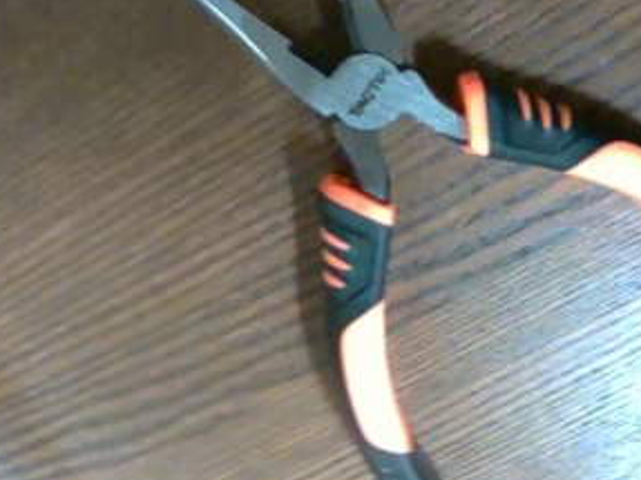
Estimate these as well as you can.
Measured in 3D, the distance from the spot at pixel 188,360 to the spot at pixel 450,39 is 10.1 cm.
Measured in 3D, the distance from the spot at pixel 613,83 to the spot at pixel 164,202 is 10.7 cm.
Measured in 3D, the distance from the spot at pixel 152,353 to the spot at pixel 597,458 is 11.6 cm.
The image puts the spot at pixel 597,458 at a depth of 18.6 cm.
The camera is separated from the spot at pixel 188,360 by 18.5 cm.
